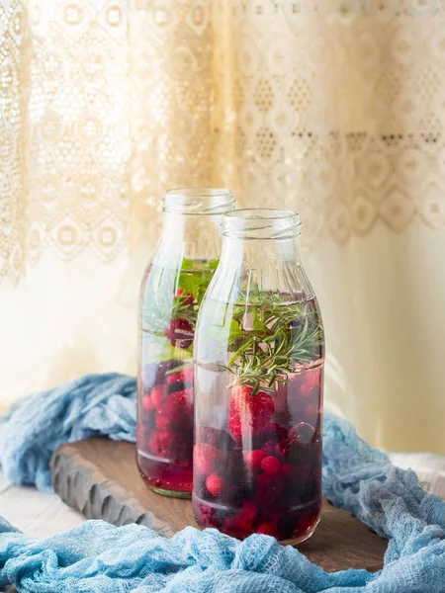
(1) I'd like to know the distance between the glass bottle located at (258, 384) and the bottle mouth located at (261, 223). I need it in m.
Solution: 0.099
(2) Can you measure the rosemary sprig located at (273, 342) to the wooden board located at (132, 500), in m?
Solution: 0.177
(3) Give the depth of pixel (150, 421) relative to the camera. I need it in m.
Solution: 1.031
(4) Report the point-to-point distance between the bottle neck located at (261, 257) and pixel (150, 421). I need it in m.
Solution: 0.169
